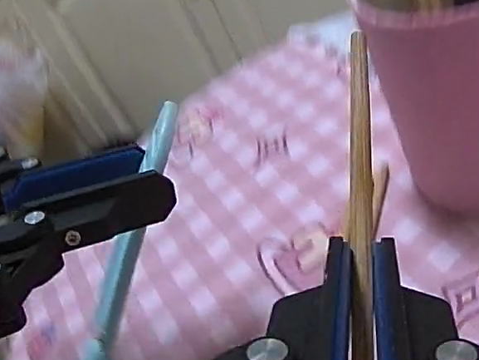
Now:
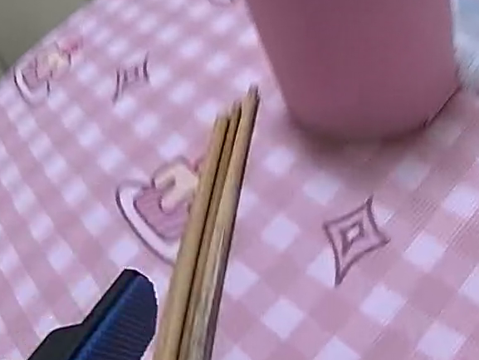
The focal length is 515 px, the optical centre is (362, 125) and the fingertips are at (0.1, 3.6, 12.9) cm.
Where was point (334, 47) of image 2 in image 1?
[459, 138]
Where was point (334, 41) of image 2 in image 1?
[459, 132]
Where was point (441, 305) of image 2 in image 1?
out of view
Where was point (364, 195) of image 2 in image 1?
[478, 264]
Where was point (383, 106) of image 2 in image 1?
out of view
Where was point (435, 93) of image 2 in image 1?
out of view
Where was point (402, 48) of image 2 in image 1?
out of view
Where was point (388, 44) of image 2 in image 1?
out of view
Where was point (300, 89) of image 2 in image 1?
[428, 174]
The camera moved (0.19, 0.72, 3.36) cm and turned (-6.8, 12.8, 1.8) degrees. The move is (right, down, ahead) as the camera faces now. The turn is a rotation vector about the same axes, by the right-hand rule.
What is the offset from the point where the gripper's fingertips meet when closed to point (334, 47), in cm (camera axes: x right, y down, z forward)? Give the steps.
Same point in image 1: (459, 138)
Lens distortion: small
Without the rotation = (459, 138) rotated by (6.8, -12.8, -1.8) degrees = (342, 76)
Shift in y = 76 − 47 = 29 px
Pixels from centre = 76 − 125 = -49 px
Depth = (focal length × move down − pixels from centre × move ahead) ÷ shift = (515 × 0.72 − (-49) × 3.36) ÷ 29 = (370.8 − (-164.64)) ÷ 29 = 535.44 ÷ 29 = 18.5 cm
Right of the camera = (x − centre x) × depth ÷ focal length = (334 − 362) × 18.5 ÷ 515 = -1.0 cm
Down from the camera = (y − centre y) × depth ÷ focal length = (47 − 125) × 18.5 ÷ 515 = -2.8 cm
From the fingertips = (right, down, depth) − fingertips = (-1.0, -2.8, 18.5) − (0.1, 3.6, 12.9) = (-1.1, -6.4, 5.6) cm
Between the fingers? no
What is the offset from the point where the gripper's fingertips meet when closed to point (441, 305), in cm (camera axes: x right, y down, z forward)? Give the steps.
Same point in image 1: out of view, so can't triangulate
Estimated depth ≈ 16.4 cm
Right of the camera ≈ 2.6 cm
Down from the camera ≈ 6.0 cm
From the fingertips = (right, down, depth) − fingertips = (2.6, 6.0, 16.4) − (0.1, 3.6, 12.9) = (2.5, 2.4, 3.5) cm
Between the fingers? no
